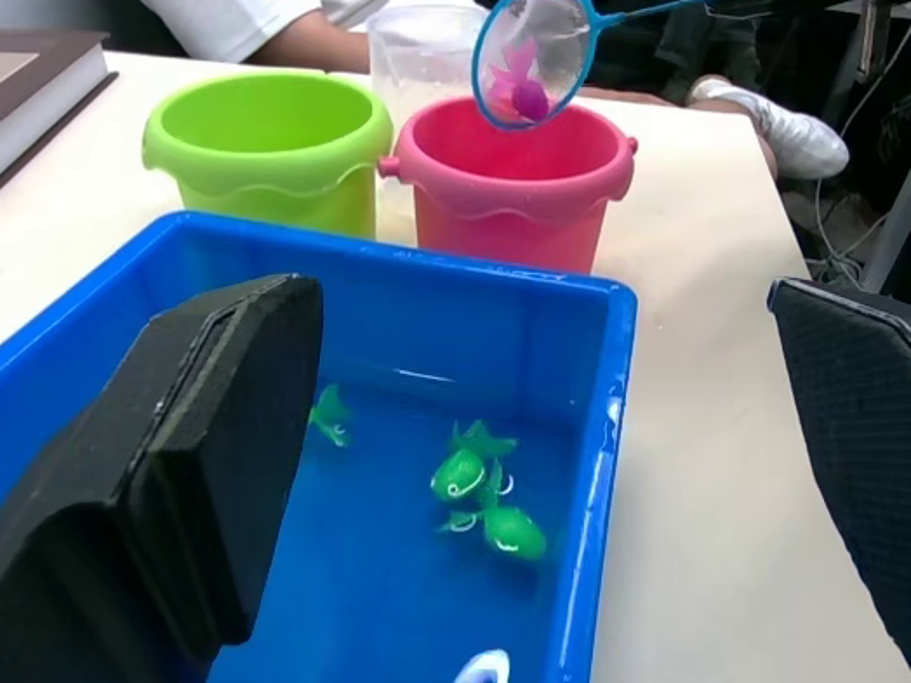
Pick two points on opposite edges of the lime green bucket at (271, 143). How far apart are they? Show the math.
Real span ≈ 10.1 cm
Edge pixels: (148, 122), (374, 161)
Apparent span = √((374 − 148)² + (161 − 122)²) = 229 px
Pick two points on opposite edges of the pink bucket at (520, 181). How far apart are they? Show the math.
Real span ≈ 11.3 cm
Edge pixels: (381, 161), (622, 196)
Apparent span = √((622 − 381)² + (196 − 161)²) = 244 px
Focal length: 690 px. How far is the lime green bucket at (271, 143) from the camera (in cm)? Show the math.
Depth = focal length × real span / apparent span = 690 × 10.1 / 229 = 30.4 cm
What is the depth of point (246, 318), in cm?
7.1
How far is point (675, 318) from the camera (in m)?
0.380
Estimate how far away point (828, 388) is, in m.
0.083
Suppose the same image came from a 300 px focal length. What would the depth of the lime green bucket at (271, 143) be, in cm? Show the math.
Depth = focal length × real span / apparent span = 300 × 10.1 / 229 = 13.2 cm
